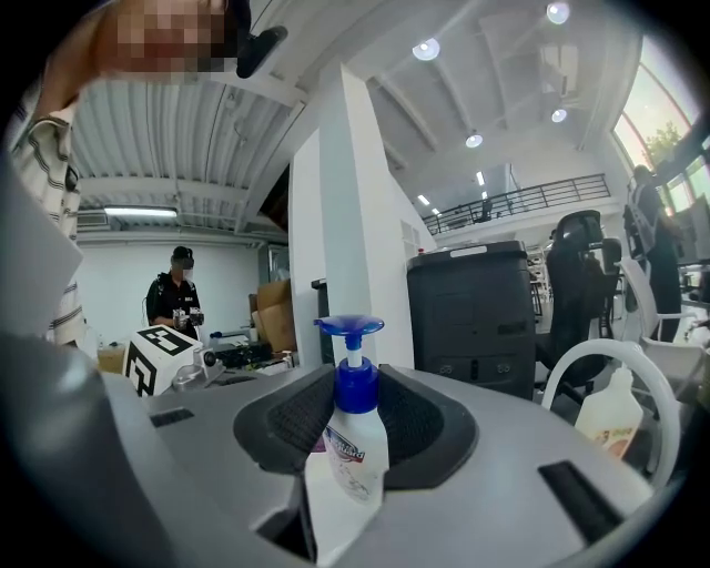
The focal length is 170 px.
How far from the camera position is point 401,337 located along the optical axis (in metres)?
0.579

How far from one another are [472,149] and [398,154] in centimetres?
231.3

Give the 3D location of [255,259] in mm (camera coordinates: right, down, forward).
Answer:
(-2266, -524, 3447)

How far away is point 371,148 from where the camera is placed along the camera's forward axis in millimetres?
611

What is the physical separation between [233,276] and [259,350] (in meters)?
2.682

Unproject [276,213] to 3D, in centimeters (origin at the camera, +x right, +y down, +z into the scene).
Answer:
(-134.1, -116.5, 257.5)

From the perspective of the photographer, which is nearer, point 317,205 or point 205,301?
point 317,205

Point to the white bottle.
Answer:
[353,460]

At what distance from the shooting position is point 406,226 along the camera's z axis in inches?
101.24

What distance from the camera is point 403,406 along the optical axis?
0.251 feet

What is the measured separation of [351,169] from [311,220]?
1.024 metres

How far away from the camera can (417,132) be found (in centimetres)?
356.0

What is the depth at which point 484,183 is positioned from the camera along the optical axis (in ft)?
13.187

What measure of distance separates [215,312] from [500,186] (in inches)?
318.05

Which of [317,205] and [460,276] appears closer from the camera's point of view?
[460,276]

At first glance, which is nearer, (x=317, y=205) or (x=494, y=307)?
(x=494, y=307)

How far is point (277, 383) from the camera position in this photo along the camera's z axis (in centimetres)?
7.3

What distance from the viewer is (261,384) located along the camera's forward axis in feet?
0.225
